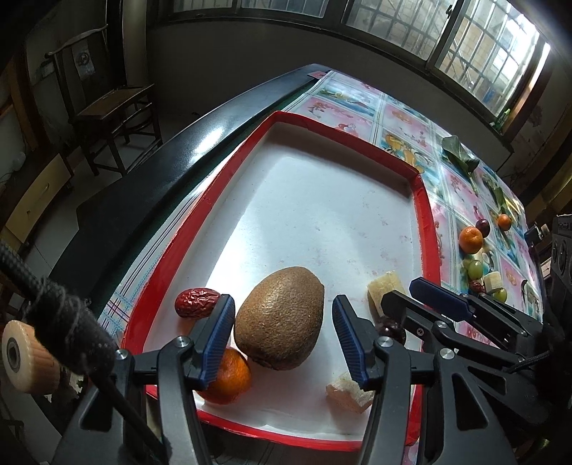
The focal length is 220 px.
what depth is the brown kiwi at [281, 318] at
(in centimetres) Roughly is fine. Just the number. 10
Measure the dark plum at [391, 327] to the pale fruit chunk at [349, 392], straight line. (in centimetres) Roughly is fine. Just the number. 6
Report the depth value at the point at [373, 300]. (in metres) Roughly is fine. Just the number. 0.16
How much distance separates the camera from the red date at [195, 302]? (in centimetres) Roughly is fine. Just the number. 12
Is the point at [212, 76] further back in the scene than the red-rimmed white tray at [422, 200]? yes
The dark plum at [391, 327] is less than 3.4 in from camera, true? no
